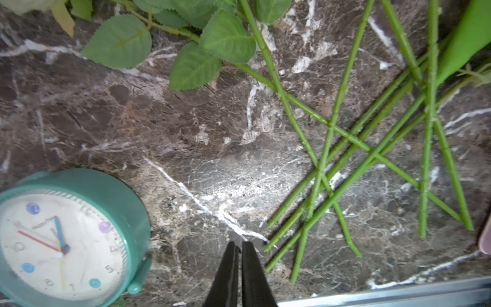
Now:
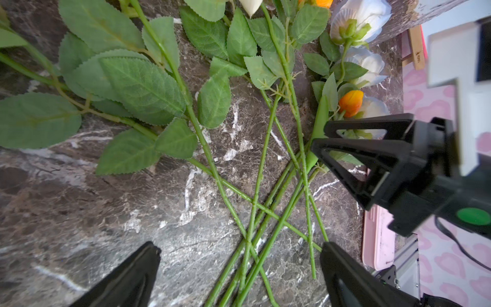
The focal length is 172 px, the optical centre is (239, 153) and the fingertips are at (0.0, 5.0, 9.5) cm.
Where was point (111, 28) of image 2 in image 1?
out of view
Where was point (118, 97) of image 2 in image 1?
[172, 4]
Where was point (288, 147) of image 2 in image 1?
[404, 47]
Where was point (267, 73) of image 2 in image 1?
out of view
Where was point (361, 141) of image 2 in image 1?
out of view
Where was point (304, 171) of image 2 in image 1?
[431, 81]
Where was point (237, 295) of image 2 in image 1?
[304, 223]
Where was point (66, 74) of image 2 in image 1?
out of view
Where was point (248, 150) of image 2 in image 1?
[328, 57]
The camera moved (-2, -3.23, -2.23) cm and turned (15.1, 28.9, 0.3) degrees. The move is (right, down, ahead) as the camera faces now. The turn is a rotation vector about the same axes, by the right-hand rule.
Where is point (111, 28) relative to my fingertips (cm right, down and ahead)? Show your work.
Match in image 1: out of view, so can't triangulate
Depth ≈ 12.8 cm
Right of the camera ≈ -9.5 cm
Down from the camera ≈ -8.7 cm
Offset = (right, down, depth) − fingertips = (-9.5, -8.7, 12.8) − (0.0, 5.0, 9.5) = (-9.5, -13.7, 3.3) cm
Is that point where the fingertips would close? no
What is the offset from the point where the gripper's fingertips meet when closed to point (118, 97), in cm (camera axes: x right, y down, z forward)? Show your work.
Match in image 1: (172, 4)
Lens distortion: small
Without the rotation = (172, 4) rotated by (-15.1, -28.9, -0.3) degrees = (66, 33)
Shift in y = 33 − 97 = -64 px
Pixels from centre = 33 − 153 = -120 px
Depth = (focal length × move down − pixels from centre × move ahead) ÷ shift = (172 × (-3.23) − (-120) × (-2.23)) ÷ (-64) = (-555.56 − 267.6) ÷ (-64) = -823.16 ÷ (-64) = 12.9 cm
Right of the camera ≈ -9.1 cm
Down from the camera ≈ -3.9 cm
Offset = (right, down, depth) − fingertips = (-9.1, -3.9, 12.9) − (0.0, 5.0, 9.5) = (-9.1, -8.9, 3.4) cm
Is that point where the fingertips would close? no
